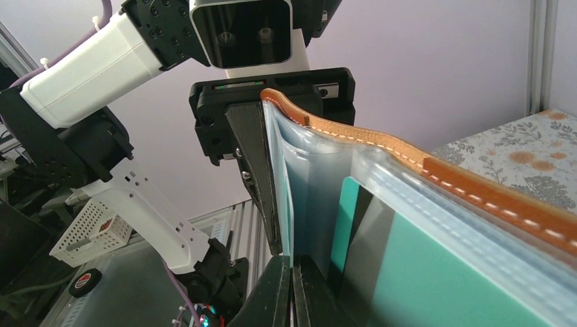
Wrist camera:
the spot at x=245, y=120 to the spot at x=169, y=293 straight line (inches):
24.6
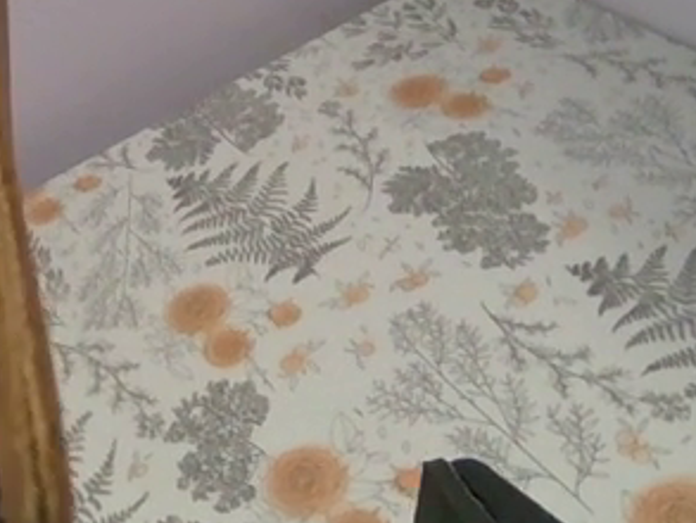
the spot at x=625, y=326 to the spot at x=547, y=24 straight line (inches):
11.6
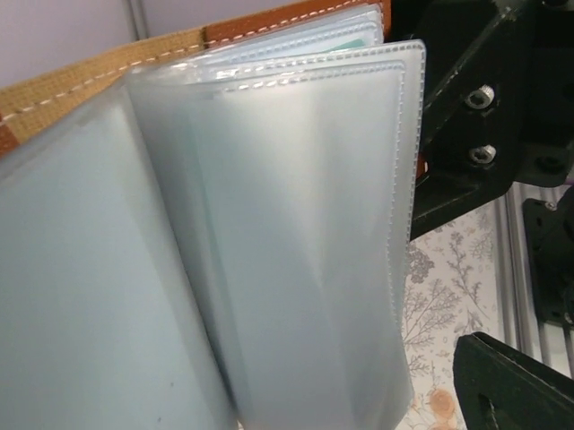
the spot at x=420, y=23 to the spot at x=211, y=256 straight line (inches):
3.1
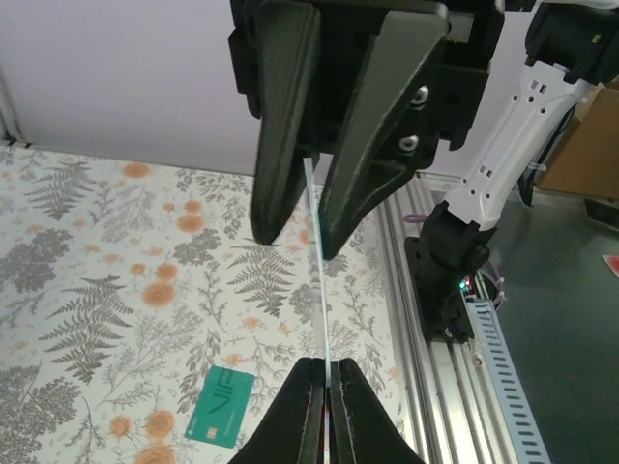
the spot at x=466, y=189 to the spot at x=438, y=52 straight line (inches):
16.3
